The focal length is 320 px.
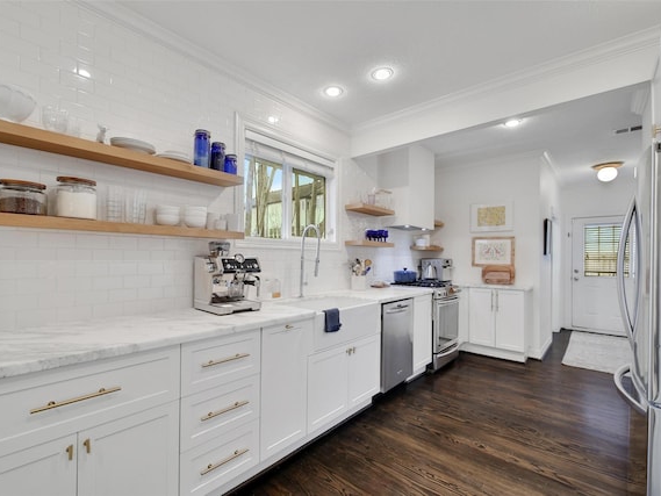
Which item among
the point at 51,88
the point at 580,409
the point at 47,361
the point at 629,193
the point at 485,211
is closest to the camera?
the point at 47,361

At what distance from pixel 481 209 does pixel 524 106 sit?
2324mm

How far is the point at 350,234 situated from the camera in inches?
138

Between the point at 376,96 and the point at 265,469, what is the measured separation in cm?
292

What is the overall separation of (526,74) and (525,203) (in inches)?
89.5

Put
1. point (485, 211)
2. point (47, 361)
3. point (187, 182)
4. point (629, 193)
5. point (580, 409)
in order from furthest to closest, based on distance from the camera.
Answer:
point (629, 193) → point (485, 211) → point (580, 409) → point (187, 182) → point (47, 361)

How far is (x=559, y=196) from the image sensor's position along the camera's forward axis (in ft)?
19.3

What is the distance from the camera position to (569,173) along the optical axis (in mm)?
5228

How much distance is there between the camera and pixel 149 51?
203 centimetres

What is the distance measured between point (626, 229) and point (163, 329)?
2.26 meters

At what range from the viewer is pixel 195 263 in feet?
7.11

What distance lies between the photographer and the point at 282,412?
1932 mm

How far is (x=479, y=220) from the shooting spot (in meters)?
4.59

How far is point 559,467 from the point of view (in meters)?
1.96

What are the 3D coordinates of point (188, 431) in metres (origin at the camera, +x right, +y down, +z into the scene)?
(-0.66, 0.86, 1.51)

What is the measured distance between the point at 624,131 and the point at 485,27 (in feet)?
9.06

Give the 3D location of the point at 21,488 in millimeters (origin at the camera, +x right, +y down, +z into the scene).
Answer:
(-1042, 812, 1103)

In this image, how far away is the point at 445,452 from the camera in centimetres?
211

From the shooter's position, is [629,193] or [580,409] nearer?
[580,409]

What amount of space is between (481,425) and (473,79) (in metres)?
2.71

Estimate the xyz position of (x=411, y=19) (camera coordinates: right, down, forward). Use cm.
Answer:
(49, -137, 190)

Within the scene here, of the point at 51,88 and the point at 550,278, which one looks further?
the point at 550,278

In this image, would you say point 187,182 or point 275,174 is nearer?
point 187,182
